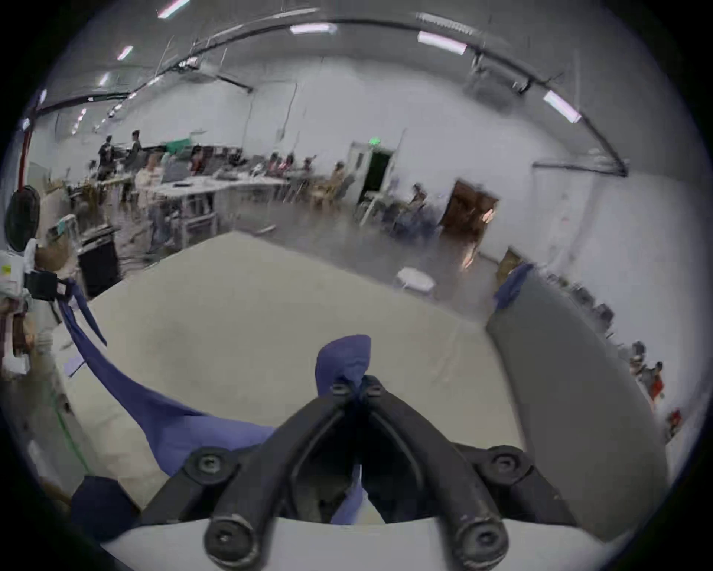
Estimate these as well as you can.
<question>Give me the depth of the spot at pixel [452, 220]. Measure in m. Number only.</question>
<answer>6.33</answer>
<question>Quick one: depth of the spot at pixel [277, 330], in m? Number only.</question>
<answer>0.78</answer>
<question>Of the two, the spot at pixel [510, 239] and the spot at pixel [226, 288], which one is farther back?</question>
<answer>spot at pixel [510, 239]</answer>
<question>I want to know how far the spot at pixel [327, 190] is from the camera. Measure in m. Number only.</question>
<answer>4.50</answer>
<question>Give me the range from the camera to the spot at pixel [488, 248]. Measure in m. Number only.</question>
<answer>6.29</answer>
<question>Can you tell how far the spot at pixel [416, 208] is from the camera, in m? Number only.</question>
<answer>4.32</answer>
